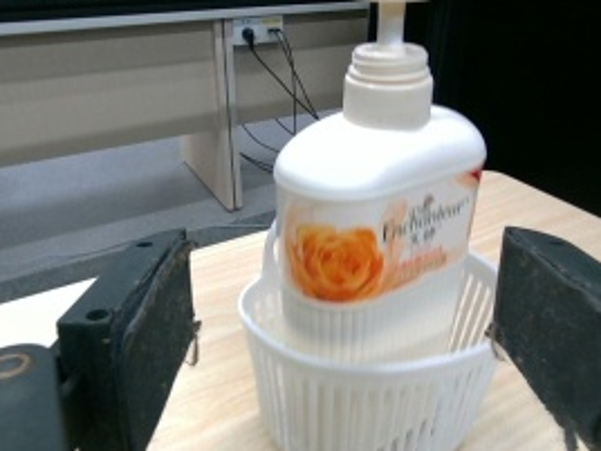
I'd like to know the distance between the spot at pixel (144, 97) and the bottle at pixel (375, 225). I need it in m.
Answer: The distance is about 1.448 meters.
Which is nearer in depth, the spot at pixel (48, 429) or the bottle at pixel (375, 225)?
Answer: The spot at pixel (48, 429).
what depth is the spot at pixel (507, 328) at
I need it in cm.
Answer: Roughly 10.2 centimeters.
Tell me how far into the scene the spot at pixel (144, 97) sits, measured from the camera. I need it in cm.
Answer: It's 148.9 centimeters away.
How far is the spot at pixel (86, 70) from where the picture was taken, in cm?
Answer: Looks like 137.4 centimeters.
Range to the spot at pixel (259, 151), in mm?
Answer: Around 2122 millimeters.
